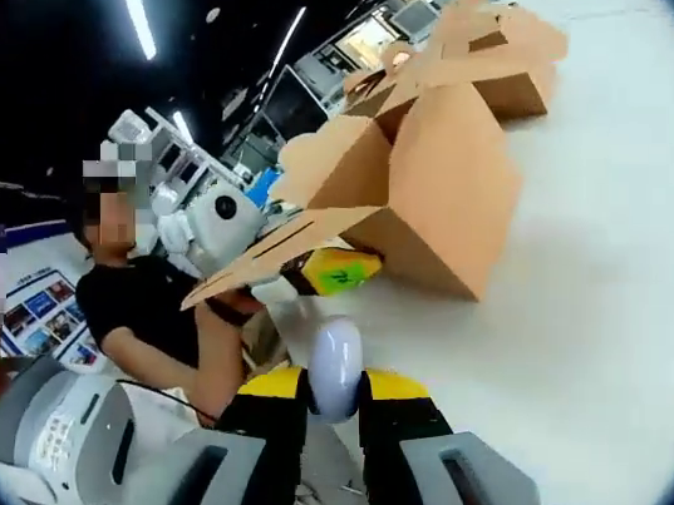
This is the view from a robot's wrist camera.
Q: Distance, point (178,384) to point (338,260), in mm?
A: 399 millimetres
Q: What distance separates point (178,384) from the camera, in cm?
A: 35.3 centimetres
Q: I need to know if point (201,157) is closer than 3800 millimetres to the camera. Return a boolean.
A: true
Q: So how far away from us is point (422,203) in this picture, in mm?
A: 98 millimetres
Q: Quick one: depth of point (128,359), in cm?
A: 35.2 centimetres
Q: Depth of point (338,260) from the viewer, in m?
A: 0.164 metres
